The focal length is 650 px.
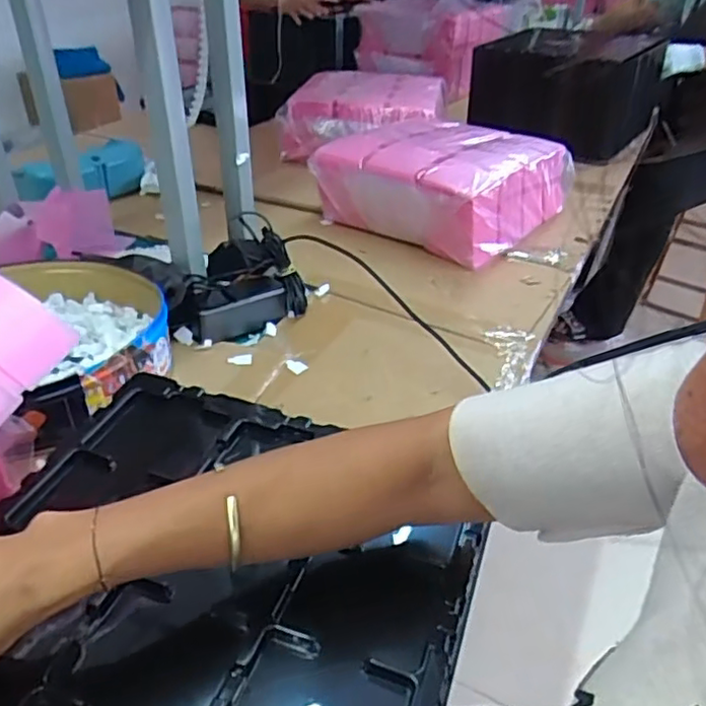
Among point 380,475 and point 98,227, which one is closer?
point 380,475

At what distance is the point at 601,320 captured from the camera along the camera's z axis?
185.2 centimetres

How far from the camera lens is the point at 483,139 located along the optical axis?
106.9 cm

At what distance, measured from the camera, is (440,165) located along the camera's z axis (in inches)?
37.81

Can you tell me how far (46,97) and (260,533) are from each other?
1.25 m

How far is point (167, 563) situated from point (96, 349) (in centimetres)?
43.7

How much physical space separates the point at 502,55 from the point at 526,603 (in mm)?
1132

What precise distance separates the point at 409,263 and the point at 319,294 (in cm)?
15.5

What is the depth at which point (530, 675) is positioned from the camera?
119.5cm

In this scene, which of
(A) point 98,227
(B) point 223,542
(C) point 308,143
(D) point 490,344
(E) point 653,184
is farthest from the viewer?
(E) point 653,184

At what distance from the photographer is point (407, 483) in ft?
1.31

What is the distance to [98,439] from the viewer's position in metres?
0.54

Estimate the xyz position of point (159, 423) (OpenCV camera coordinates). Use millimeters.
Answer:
(-167, 61, 566)

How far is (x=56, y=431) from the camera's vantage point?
0.67 metres

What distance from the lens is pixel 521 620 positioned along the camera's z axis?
122.7 cm

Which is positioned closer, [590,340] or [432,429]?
[432,429]

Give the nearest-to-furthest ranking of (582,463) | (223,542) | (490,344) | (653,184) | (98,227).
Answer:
(582,463) < (223,542) < (490,344) < (98,227) < (653,184)

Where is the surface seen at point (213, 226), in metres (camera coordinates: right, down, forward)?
(-0.245, -0.222, 1.150)

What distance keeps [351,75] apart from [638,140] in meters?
0.66

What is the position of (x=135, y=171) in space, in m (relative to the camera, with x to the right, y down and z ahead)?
(-0.399, -0.332, 1.201)

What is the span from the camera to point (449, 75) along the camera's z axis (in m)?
1.72

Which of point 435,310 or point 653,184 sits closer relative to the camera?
point 435,310

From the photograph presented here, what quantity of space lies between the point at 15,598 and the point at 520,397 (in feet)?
0.95
